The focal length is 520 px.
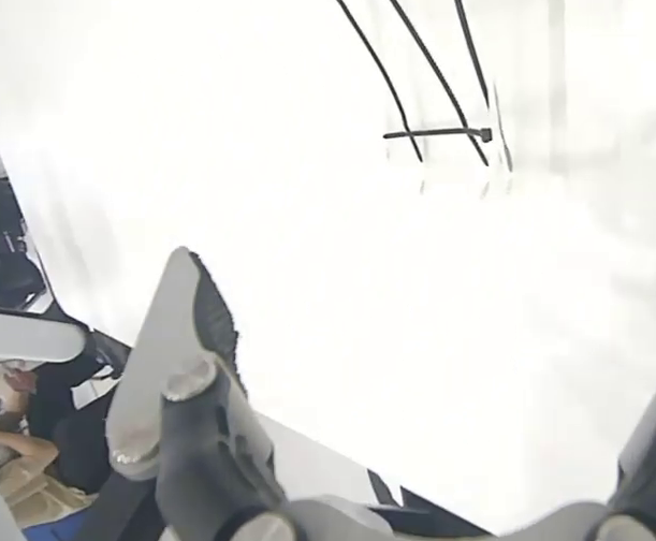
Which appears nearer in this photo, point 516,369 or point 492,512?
point 516,369

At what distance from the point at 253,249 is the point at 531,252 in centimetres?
21.7

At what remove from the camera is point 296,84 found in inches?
10.57

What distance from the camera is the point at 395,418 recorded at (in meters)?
0.315

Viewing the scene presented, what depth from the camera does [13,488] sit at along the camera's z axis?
2252 millimetres

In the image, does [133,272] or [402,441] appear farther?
[133,272]

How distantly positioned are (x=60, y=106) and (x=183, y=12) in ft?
0.830

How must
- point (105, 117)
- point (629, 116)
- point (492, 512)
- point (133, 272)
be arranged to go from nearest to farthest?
point (629, 116), point (492, 512), point (105, 117), point (133, 272)

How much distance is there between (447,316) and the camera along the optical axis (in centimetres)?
24.6

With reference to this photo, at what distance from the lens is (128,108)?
1.402ft

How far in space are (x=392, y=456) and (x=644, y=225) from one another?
9.45 inches

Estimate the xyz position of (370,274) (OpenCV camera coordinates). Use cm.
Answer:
(2.9, 0.1, 28.0)

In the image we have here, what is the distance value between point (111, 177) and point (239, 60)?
0.831 feet

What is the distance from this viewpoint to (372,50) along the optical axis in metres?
0.203

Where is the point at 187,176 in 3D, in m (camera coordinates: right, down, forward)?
(-0.096, -0.073, 0.400)

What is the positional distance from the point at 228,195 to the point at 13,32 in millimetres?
332

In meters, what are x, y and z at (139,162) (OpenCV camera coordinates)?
(-0.146, -0.093, 0.453)

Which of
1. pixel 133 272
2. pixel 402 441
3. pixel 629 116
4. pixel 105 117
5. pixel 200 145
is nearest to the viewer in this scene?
pixel 629 116

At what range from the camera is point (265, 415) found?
45.7cm

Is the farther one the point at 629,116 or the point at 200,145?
the point at 200,145

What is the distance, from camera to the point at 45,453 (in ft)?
7.508

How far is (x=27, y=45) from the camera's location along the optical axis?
20.64 inches

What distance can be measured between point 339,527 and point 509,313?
168 mm
